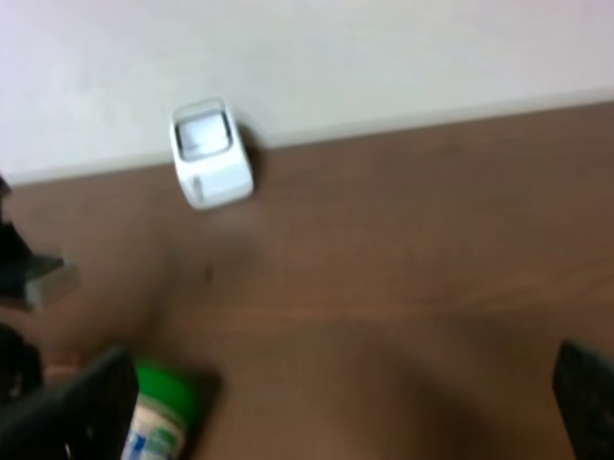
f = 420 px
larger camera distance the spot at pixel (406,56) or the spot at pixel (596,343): The spot at pixel (406,56).
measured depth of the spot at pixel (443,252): 16.0 inches.
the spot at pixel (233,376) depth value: 13.9 inches.
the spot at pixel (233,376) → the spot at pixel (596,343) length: 11.4 inches.
